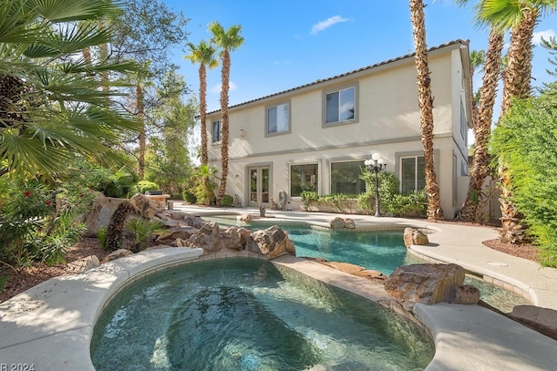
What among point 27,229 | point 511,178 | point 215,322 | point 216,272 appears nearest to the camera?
point 215,322

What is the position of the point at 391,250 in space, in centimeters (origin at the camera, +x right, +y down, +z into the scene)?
(300, 172, 752)

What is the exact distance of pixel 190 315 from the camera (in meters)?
3.64

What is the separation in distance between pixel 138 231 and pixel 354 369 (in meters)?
5.77

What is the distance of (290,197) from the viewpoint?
17088mm

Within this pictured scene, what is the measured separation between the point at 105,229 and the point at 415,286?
664 cm

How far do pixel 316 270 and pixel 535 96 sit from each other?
7.47 m

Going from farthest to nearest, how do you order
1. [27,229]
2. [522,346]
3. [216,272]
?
[216,272] > [27,229] > [522,346]

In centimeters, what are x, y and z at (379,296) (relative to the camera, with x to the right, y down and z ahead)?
(139, 153, 390)

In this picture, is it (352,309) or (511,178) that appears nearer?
(352,309)

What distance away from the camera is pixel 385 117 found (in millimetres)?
13515

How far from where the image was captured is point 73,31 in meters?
3.70

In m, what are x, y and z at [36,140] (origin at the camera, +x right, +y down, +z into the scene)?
(-2.61, -0.48, 3.01)

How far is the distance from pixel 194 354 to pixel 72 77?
12.1ft

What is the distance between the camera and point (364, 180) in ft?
45.5

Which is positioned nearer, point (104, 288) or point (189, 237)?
point (104, 288)

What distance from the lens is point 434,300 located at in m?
3.39

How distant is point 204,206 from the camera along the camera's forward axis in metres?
19.3

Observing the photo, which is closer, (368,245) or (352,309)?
(352,309)

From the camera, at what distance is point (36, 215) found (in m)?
4.28

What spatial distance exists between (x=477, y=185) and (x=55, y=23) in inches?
529

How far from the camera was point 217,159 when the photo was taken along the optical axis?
21.4 m

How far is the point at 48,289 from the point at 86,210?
1906mm
